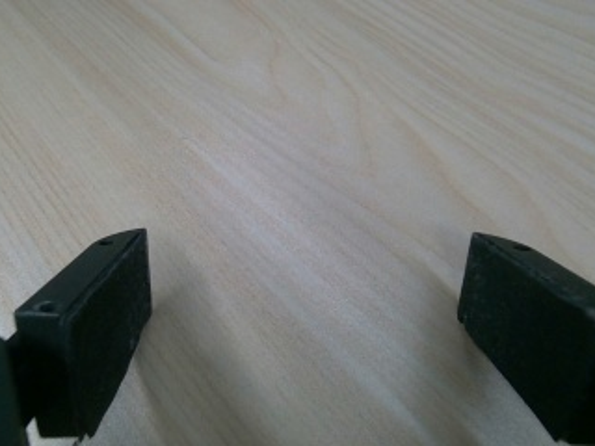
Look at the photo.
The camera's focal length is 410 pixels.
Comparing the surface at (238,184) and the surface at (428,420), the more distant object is the surface at (238,184).
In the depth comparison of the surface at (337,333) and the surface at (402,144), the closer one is the surface at (337,333).
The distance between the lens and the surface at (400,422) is 0.095 metres.
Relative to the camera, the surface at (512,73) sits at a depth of 0.155 metres.
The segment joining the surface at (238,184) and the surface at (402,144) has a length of 0.055 metres.
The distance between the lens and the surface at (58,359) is 0.055 metres.
